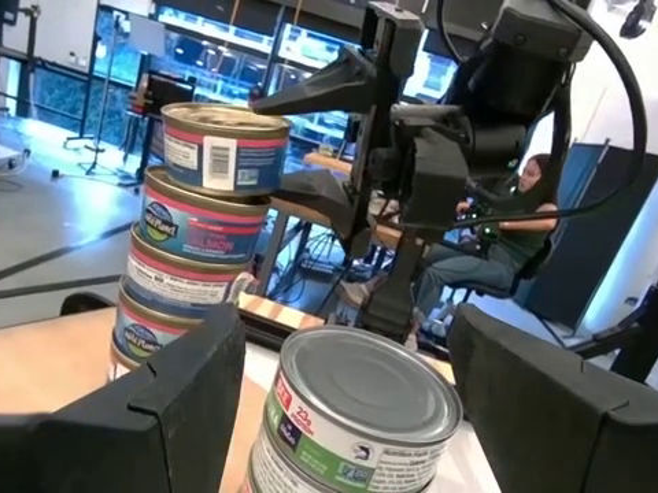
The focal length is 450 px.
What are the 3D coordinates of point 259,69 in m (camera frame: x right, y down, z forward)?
(-0.619, -1.579, 3.930)

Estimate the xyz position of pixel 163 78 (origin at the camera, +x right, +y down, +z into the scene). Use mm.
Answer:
(-1347, -1368, 3548)

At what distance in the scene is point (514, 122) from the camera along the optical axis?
331 mm

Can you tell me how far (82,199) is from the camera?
11.422ft

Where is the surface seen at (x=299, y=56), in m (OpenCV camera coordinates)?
(-0.263, -1.674, 3.917)

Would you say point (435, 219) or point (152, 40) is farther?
point (152, 40)

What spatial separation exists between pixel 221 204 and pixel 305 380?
0.131 metres

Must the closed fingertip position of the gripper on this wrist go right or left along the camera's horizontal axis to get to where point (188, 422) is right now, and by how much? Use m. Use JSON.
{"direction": "left", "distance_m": 0.026}

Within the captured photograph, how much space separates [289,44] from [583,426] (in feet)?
13.965

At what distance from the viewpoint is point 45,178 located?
3.644 metres

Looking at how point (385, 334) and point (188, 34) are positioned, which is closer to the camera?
point (385, 334)

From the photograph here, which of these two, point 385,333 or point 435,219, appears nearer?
point 435,219

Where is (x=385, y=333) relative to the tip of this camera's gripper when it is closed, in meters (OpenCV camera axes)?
(0.085, 0.118, 0.600)

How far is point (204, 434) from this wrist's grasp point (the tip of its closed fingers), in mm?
45

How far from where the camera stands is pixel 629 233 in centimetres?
343.3

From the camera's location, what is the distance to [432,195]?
0.287 m

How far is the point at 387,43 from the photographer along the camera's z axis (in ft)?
0.898

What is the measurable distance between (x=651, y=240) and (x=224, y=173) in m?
3.748

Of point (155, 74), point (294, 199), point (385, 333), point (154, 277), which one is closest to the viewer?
point (154, 277)

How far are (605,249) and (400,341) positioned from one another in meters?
3.447

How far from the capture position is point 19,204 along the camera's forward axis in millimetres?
3015

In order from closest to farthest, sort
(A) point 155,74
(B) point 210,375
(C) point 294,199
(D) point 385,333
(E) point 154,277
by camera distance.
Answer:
(B) point 210,375, (E) point 154,277, (C) point 294,199, (D) point 385,333, (A) point 155,74

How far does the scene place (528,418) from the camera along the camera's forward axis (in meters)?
0.075

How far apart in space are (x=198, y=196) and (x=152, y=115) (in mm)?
3764

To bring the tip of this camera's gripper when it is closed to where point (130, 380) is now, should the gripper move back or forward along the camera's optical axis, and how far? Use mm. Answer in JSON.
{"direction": "back", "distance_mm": 43}

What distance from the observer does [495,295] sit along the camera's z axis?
239.3 centimetres

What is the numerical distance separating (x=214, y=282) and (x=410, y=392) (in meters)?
0.149
